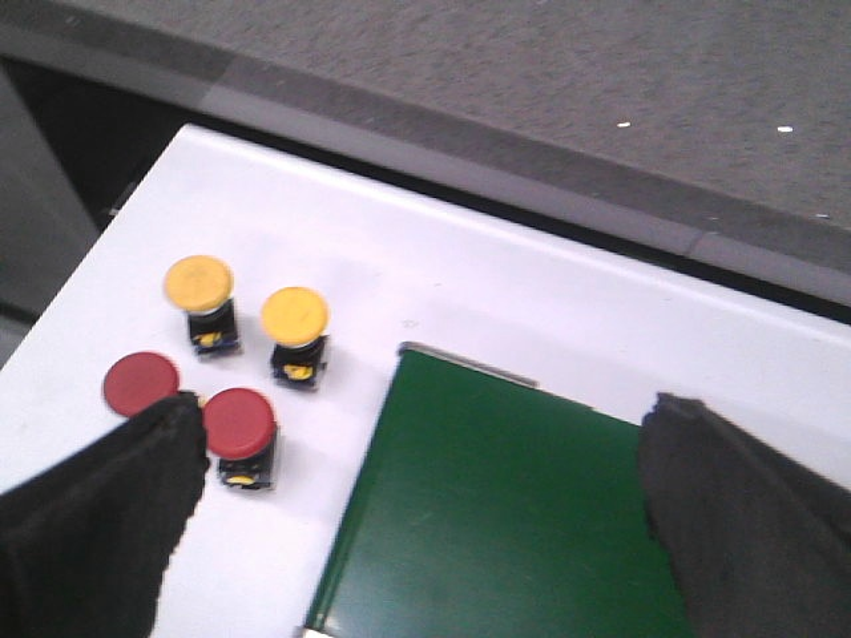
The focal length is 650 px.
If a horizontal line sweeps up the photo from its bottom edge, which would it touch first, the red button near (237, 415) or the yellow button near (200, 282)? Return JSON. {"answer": "the red button"}
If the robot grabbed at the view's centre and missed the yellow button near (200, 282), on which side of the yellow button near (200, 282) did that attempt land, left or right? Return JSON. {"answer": "right"}
